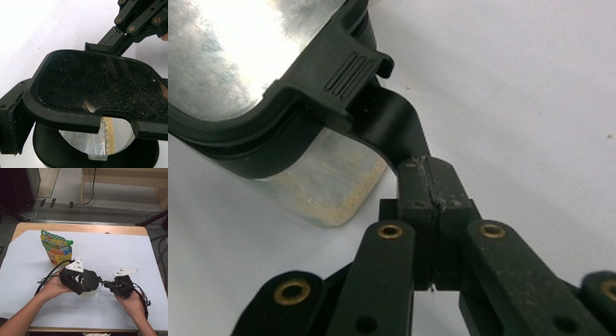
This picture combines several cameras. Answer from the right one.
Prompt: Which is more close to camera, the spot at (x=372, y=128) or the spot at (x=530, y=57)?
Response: The spot at (x=372, y=128) is the nearer one.

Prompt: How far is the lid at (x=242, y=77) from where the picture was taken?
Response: Close to 8.9 cm.

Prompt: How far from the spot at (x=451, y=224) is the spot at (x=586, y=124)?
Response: Looks like 12.2 cm.

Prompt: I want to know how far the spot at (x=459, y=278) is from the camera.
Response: The camera is 7.7 cm from the spot at (x=459, y=278).

